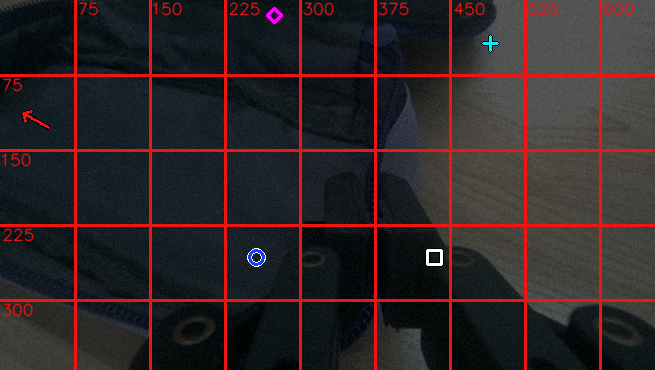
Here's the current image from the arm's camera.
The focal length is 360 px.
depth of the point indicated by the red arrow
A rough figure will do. 0.17 m
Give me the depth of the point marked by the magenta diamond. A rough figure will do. 0.15 m
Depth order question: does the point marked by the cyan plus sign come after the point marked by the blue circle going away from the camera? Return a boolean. True
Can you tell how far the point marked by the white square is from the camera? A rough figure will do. 0.07 m
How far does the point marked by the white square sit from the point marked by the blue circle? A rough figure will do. 0.05 m
